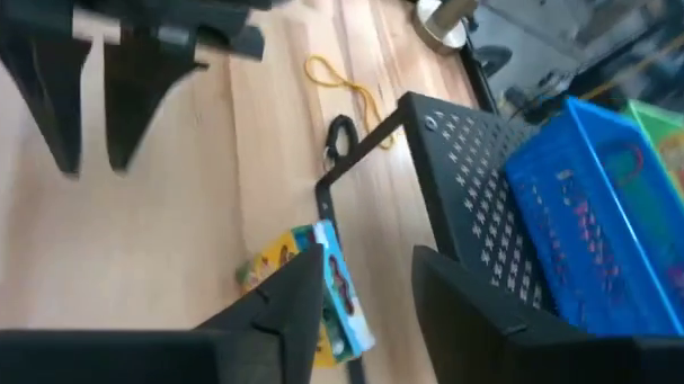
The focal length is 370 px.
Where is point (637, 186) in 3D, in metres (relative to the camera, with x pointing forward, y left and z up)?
(0.263, -0.214, 0.004)

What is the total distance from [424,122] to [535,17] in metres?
4.503

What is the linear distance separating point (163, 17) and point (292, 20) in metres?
0.250

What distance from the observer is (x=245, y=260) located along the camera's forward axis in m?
0.270

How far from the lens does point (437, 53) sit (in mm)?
566

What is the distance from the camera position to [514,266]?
0.215 m

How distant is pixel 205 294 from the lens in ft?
0.809

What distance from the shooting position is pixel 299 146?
0.343 meters

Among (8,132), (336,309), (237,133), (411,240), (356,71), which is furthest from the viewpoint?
(356,71)

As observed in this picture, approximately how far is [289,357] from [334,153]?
30.0 cm

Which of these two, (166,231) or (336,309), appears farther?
(166,231)

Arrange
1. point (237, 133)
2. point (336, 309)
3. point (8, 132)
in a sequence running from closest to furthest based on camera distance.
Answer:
point (336, 309), point (8, 132), point (237, 133)

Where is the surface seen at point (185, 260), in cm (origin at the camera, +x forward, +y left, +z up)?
(24.8, 10.7, -4.7)

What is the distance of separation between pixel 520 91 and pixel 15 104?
9.738 ft

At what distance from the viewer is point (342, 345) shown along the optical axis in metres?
0.177

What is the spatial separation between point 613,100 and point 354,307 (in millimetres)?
2469

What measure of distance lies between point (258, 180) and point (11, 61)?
0.170m

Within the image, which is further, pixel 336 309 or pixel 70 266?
pixel 70 266

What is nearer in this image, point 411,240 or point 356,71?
point 411,240

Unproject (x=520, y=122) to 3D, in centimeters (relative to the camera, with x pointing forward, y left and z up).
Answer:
(30.0, -14.7, 5.7)

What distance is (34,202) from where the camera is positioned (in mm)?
216

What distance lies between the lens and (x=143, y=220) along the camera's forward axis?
24.5 cm

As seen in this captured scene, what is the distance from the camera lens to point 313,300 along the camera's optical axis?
0.271 ft
